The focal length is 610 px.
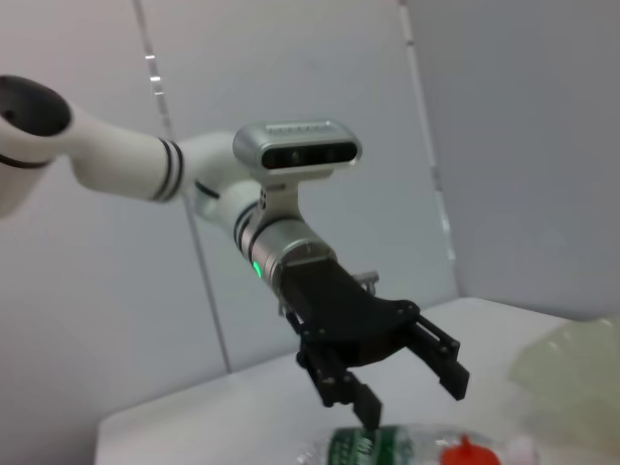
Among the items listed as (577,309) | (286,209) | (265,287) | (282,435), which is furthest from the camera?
(265,287)

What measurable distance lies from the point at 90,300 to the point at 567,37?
0.69 meters

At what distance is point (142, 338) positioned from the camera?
87.6cm

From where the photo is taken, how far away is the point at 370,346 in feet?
1.24

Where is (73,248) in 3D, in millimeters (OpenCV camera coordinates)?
(-320, 21, 840)

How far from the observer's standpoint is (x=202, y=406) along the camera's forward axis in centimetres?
80.5

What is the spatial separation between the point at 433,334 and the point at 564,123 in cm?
44.9

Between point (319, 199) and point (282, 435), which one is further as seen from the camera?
point (319, 199)

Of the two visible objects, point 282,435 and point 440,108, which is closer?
point 282,435

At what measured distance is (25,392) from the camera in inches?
32.69

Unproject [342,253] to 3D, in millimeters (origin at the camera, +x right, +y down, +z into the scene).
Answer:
(51, 32, 953)

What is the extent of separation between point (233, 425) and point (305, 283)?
365mm

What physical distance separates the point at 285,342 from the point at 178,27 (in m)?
0.48

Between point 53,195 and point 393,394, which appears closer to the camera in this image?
point 393,394

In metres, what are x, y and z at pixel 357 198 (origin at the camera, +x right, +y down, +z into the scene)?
(0.075, -0.053, 0.953)

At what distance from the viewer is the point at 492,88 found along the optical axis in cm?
81.8

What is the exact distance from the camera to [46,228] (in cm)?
82.9

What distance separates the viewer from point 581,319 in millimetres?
788

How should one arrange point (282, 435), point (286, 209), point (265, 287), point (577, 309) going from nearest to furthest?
point (286, 209), point (282, 435), point (577, 309), point (265, 287)

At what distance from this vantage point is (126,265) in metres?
0.86

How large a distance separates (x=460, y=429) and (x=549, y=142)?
38.5 centimetres

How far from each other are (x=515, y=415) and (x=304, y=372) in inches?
12.98

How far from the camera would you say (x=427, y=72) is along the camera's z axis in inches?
37.03
